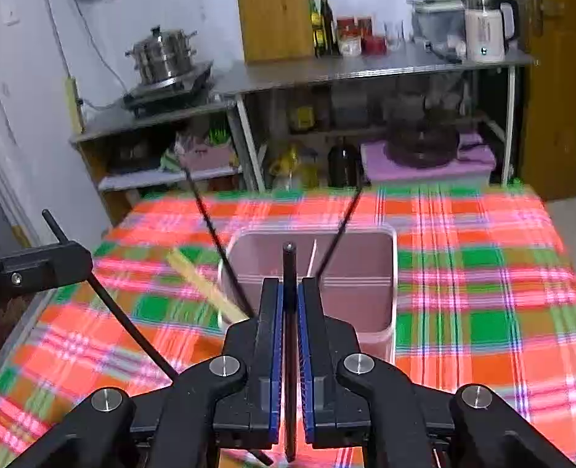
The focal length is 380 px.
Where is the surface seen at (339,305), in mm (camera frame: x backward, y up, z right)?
(-329, -63, 45)

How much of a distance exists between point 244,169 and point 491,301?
1.17m

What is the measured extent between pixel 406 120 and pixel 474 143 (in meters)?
0.31

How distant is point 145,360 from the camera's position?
0.42 m

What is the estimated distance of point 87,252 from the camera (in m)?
0.17

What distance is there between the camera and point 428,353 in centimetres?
36.8

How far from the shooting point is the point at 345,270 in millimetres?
358

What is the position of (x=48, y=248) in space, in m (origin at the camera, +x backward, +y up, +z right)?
(-0.150, -0.009, -0.110)

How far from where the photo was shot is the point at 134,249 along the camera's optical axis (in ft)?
2.01

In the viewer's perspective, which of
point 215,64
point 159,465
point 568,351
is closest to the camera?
point 159,465

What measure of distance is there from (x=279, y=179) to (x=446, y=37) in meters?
0.94

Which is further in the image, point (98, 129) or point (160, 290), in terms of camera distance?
point (98, 129)

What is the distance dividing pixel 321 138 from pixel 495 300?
1440mm

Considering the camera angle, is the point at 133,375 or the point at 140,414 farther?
the point at 133,375

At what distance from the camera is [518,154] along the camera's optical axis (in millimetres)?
1413

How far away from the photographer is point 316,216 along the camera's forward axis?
2.003 ft

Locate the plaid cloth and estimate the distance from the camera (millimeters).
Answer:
(504, 306), 378 millimeters

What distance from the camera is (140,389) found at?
1.287 feet

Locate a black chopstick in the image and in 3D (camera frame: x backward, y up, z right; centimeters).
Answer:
[289,274], at (-12.0, -1.3, 0.1)

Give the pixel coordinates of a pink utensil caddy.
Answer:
(350, 274)
